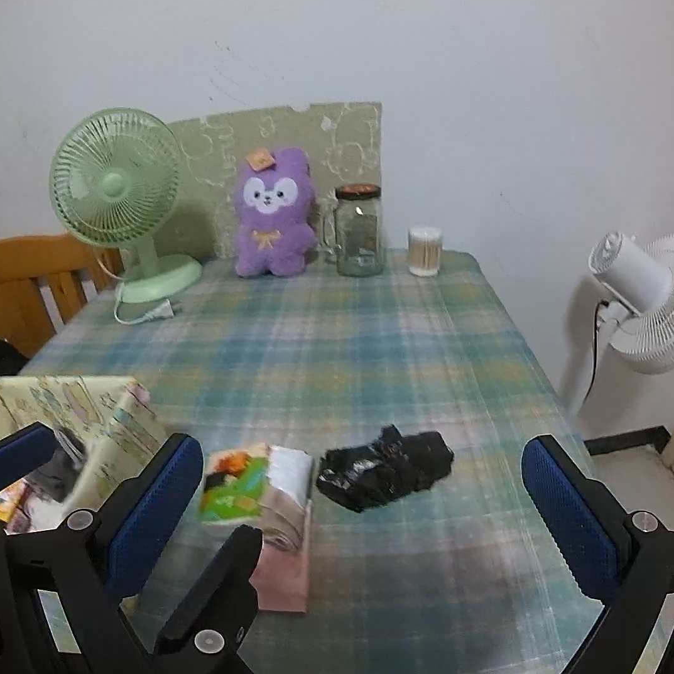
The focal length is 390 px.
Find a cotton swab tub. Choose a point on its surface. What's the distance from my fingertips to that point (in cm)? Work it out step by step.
Where the fingertips would meet: at (364, 434), depth ≈ 12.9 cm
Cotton swab tub: at (424, 250), depth ≈ 59.6 cm
Forward = object depth - fingertip depth = 59.6 - 12.9 = 46.7 cm
Right of the fingertips ≈ 9.9 cm
Down from the fingertips ≈ -15.7 cm
Total distance = √(forward² + right² + down²) = √(46.7² + 9.9² + (-15.7)²) = 50.3 cm
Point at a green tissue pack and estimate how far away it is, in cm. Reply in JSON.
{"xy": [233, 483], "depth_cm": 25.3}
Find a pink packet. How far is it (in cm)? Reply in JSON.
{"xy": [286, 580], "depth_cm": 20.9}
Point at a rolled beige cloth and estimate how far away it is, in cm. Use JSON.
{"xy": [283, 517], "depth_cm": 22.5}
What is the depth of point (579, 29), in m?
0.475
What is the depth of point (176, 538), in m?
0.237
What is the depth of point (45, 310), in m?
0.754
